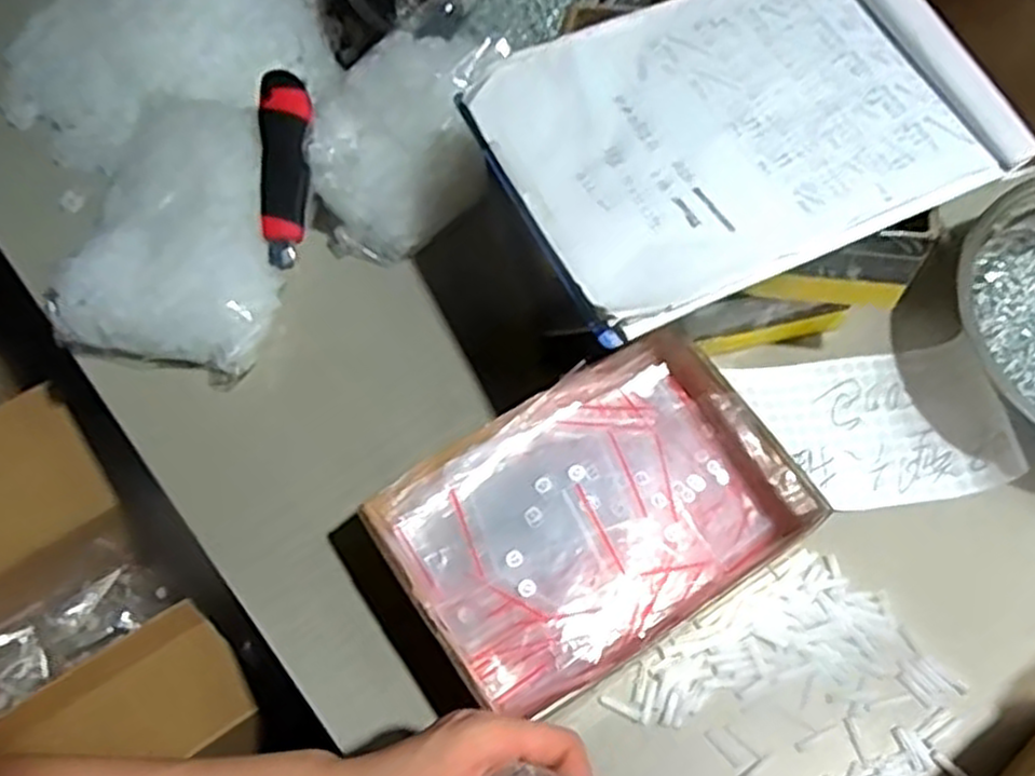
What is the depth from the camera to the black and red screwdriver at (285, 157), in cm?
62.4
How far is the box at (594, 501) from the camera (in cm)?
54.5
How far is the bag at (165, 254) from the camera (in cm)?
62.5
